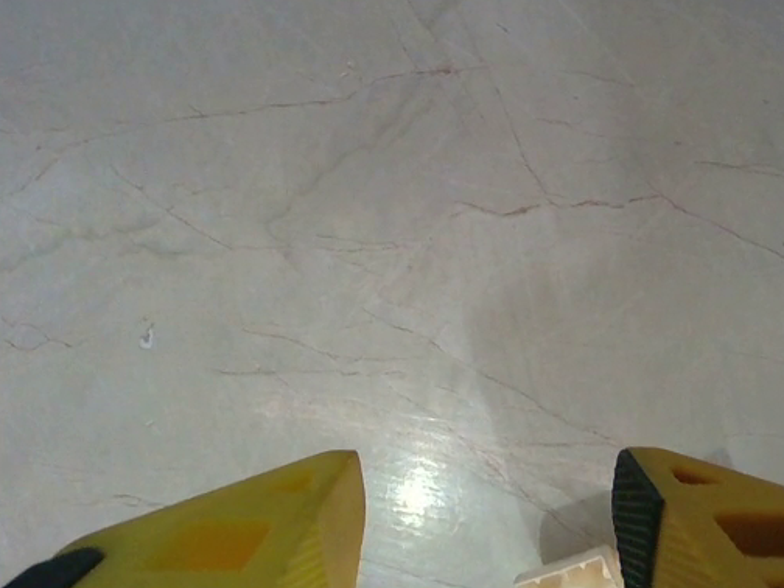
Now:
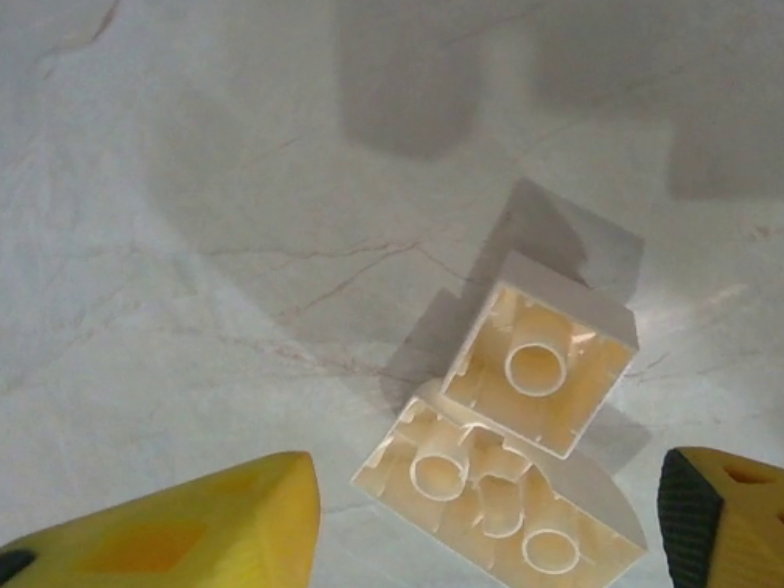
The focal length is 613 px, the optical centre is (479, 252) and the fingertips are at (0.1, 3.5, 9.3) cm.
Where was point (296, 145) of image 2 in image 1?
[591, 349]
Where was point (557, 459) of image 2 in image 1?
out of view
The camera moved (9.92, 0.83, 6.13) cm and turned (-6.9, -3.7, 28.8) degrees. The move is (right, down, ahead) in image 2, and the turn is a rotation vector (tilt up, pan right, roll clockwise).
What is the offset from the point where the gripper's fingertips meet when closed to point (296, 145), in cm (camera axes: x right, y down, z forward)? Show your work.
Match in image 1: (591, 349)
Lens distortion: small
Corrected for the turn = (591, 349) rotated by (6.9, 3.7, -28.8) degrees = (645, 202)
Shift in x = 645 - 296 = 349 px
Pixels from centre = 645 - 479 = 166 px
Depth = (focal length · move right - pixels from centre · move ahead) / shift = (613 · 9.92 - 166 · 6.13) / 349 = (6080.96 - 1017.58) / 349 = 5063.38 / 349 = 14.5 cm
Right of the camera = (x - centre x) · depth / focal length = (296 - 479) · 14.5 / 613 = -4.3 cm
Down from the camera = (y - centre y) · depth / focal length = (145 - 252) · 14.5 / 613 = -2.5 cm
Offset = (right, down, depth) - fingertips = (-4.3, -2.5, 14.5) - (0.1, 3.5, 9.3) = (-4.4, -6.0, 5.2) cm
Between the fingers? no
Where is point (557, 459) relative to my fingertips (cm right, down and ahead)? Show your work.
Match in image 1: out of view, so can't triangulate
Depth ≈ 14.4 cm
Right of the camera = (x - centre x) · depth / focal length = (557 - 479) · 14.4 / 613 = 1.8 cm
Down from the camera = (y - centre y) · depth / focal length = (459 - 252) · 14.4 / 613 = 4.9 cm
Offset = (right, down, depth) - fingertips = (1.8, 4.9, 14.4) - (0.1, 3.5, 9.3) = (1.7, 1.4, 5.1) cm
Between the fingers? no
